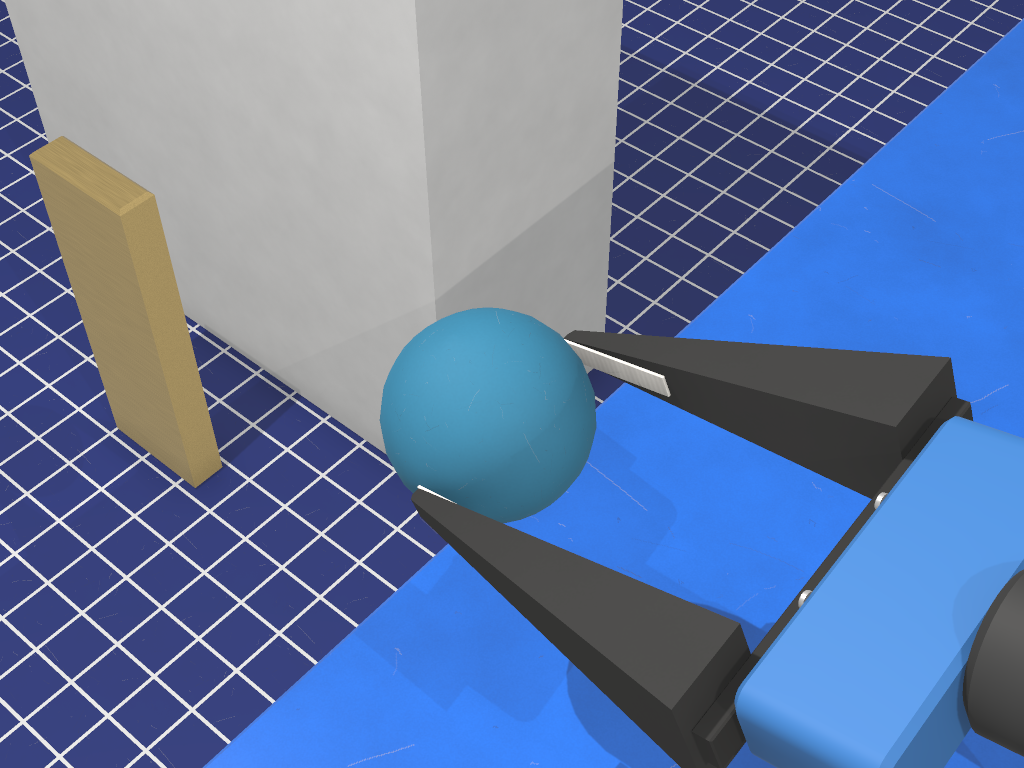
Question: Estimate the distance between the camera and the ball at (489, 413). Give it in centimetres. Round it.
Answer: Approximately 41 centimetres.

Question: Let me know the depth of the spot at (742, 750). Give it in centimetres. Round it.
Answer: Approximately 49 centimetres.

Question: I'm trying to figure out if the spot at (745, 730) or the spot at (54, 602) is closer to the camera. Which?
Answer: The spot at (745, 730).

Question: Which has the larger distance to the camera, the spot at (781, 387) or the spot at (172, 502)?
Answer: The spot at (172, 502).

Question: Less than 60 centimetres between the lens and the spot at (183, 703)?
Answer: No.

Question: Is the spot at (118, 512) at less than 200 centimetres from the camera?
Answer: Yes.

